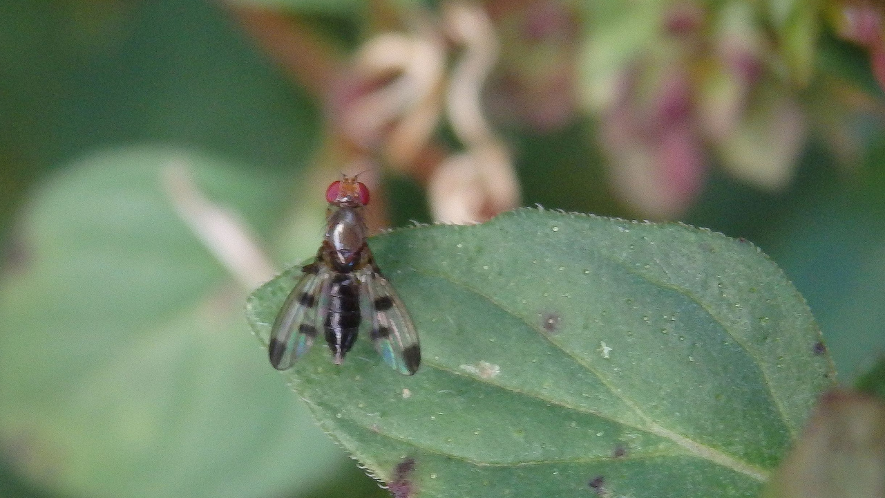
Query: How far into the scene is the green leaf at 575,382, counting from the camera, in inches?
Result: Roughly 1.4 in.
Query: Compute the depth of the fly at 345,294 in camera coordinates. In inches, please.
Result: Depth: 1.7 in.
Query: How far from the camera would you say the spot at 218,241 is, in inches?
Result: 2.5 in, roughly.
